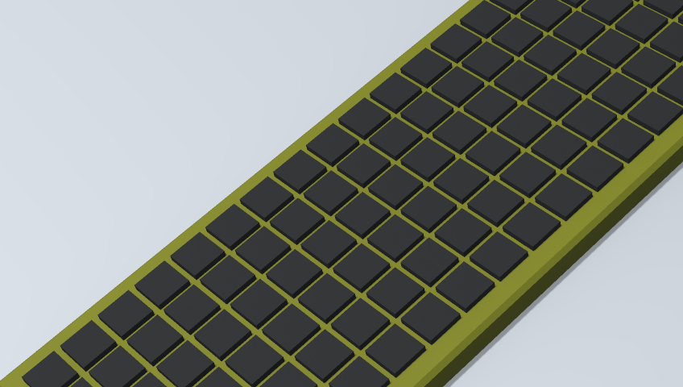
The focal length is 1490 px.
I want to know how far the spot at (492, 337) is from the camera.
A: 106 centimeters
B: 57 centimeters
B
Give me the depth of the keyboard seen at (405, 212).
A: 90 centimeters
B: 60 centimeters
B
camera to the spot at (316, 252) distance pls
A: 112 centimeters
B: 59 centimeters
B
How far does the spot at (493, 282) lie from the point of view of this shot?
A: 7 centimeters
B: 28 centimeters
C: 57 centimeters
D: 14 centimeters
C
What depth would a depth sensor at the camera report for the spot at (523, 333)?
A: 133 centimeters
B: 87 centimeters
C: 57 centimeters
D: 204 centimeters
C
The spot at (498, 255) — depth?
A: 28 centimeters
B: 57 centimeters
B
